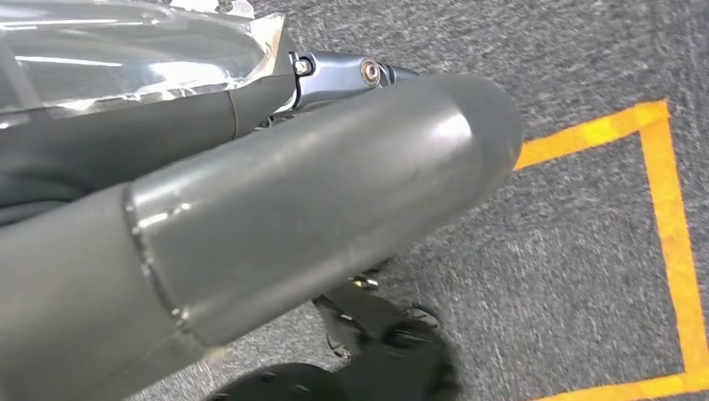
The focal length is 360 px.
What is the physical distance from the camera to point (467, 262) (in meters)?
0.53

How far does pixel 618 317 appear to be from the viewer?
527 millimetres

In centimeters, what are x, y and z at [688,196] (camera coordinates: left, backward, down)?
(-44.9, -48.0, -0.9)

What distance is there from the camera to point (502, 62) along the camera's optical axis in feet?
1.53

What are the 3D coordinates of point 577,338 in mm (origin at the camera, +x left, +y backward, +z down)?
(-335, -540, 205)

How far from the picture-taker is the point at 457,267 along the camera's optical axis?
53.3cm

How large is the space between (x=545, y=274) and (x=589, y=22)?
0.34 meters

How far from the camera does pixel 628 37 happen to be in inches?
17.57

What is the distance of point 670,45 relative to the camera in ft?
1.46

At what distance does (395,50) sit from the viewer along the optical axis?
0.47 metres

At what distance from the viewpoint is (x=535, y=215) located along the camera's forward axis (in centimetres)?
50.7

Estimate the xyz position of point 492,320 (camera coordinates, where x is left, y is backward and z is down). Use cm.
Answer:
(-20.7, -54.6, 17.8)

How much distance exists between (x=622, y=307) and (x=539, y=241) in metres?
0.16

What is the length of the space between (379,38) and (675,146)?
416 mm

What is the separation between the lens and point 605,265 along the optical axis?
0.51 m

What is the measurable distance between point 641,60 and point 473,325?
0.42 meters

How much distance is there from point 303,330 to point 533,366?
363mm

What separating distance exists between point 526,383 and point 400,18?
1.882 ft
